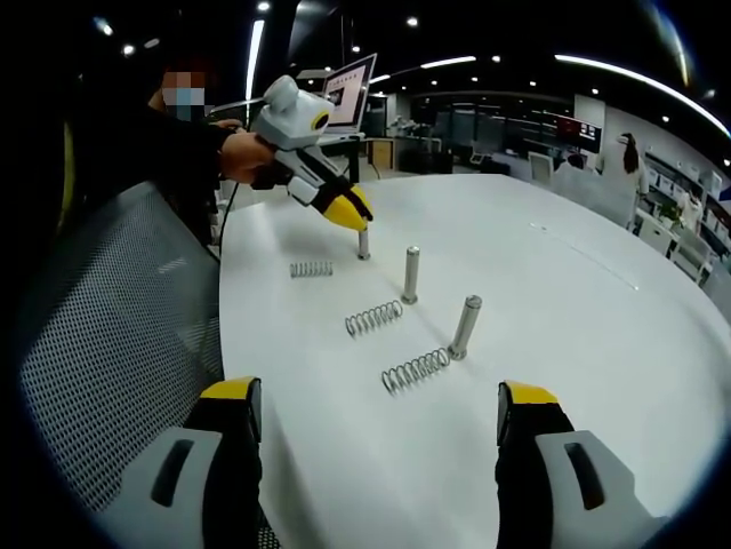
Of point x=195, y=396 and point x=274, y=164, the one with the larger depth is point x=274, y=164.
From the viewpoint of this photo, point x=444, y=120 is 417.9 centimetres away.
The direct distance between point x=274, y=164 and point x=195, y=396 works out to 24.2 centimetres.
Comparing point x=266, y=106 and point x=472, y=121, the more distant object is point x=472, y=121.
